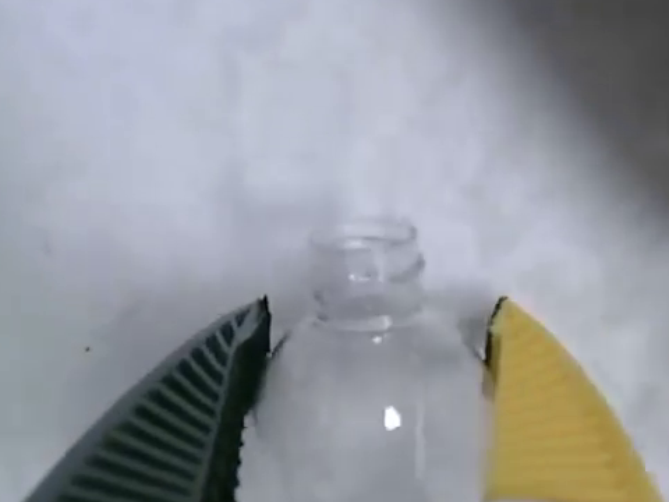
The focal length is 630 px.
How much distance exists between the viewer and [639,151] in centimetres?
11.9

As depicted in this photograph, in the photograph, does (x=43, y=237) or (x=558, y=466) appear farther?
(x=43, y=237)

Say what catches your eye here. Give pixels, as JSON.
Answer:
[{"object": "clear bottle", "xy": [368, 437]}]

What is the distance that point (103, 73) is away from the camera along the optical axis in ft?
0.396

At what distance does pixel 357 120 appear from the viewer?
122 mm

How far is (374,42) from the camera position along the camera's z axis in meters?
0.117

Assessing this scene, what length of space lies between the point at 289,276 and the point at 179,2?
58 mm

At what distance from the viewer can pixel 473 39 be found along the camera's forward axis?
0.378 feet

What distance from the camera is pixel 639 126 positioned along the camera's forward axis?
11.7 cm

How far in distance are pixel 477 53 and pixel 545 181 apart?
2.8 cm

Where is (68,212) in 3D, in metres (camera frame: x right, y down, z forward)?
(-0.055, -0.008, 0.131)

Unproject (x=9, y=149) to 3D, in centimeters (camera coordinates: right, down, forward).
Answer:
(-6.6, -2.1, 12.8)

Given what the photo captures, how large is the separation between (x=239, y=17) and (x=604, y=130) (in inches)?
2.82

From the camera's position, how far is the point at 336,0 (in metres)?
0.115

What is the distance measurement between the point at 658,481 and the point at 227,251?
0.105 metres

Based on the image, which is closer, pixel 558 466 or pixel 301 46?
pixel 558 466

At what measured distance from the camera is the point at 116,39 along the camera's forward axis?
0.119 m

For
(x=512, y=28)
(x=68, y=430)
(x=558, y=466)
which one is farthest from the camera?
(x=68, y=430)
